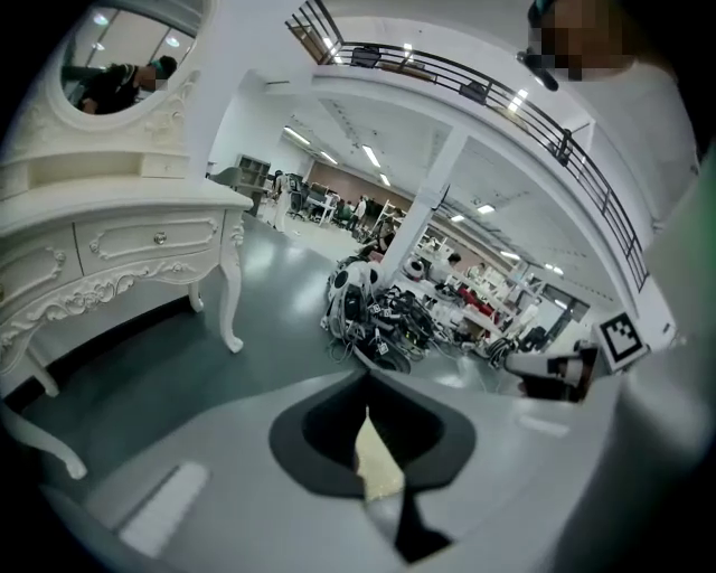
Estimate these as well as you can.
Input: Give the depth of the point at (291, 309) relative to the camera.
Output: Somewhere near 124 centimeters.
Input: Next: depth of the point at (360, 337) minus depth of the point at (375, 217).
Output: Depth difference is -498 centimeters.
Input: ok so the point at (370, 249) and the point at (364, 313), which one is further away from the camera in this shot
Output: The point at (370, 249) is the farther one.
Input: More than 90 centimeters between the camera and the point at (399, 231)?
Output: yes
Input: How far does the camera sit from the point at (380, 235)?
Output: The camera is 304 centimeters from the point at (380, 235).
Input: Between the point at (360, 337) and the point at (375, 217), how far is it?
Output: The distance is about 582 centimeters.
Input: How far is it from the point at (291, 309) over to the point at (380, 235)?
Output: About 229 centimeters apart.
